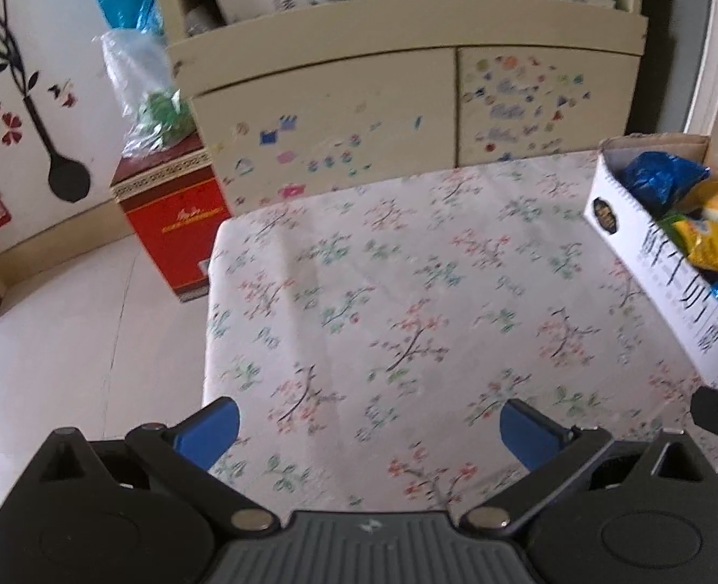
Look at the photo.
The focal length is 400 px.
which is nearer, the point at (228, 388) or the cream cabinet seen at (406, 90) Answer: The point at (228, 388).
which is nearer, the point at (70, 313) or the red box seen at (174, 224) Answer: The red box seen at (174, 224).
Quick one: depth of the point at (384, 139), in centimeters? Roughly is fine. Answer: 41 cm.
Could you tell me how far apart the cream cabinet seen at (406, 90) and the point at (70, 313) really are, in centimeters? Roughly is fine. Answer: 89 cm.
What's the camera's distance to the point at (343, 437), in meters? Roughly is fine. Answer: 0.25 m.
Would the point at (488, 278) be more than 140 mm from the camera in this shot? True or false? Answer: True.
